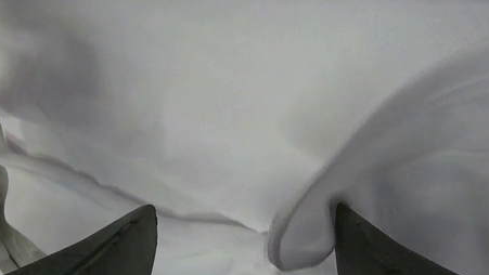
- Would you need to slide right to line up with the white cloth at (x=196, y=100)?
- no
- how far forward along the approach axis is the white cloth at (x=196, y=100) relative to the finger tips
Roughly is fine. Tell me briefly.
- 3 inches more.
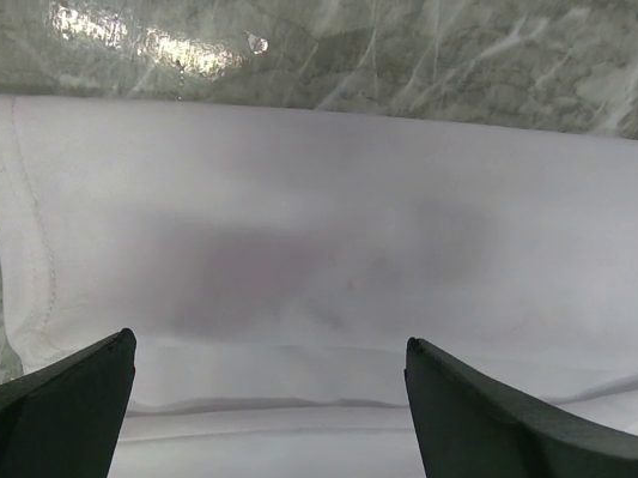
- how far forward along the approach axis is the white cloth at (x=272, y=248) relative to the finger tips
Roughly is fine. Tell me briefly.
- 2 inches more.
